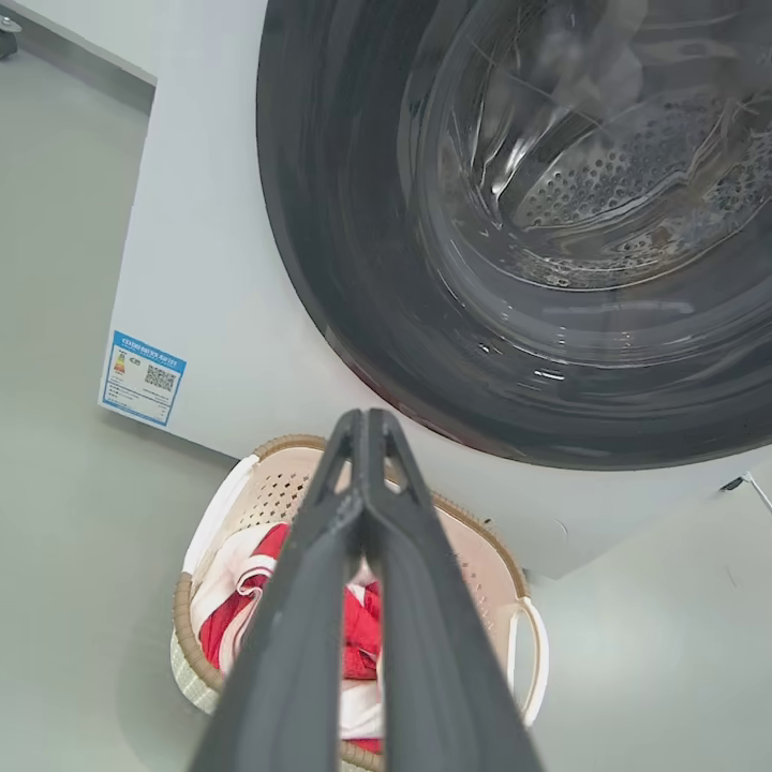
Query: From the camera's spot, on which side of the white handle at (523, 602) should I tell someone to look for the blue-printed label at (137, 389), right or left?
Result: Left.
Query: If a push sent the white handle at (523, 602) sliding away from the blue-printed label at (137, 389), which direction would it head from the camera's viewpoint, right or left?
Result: Right.
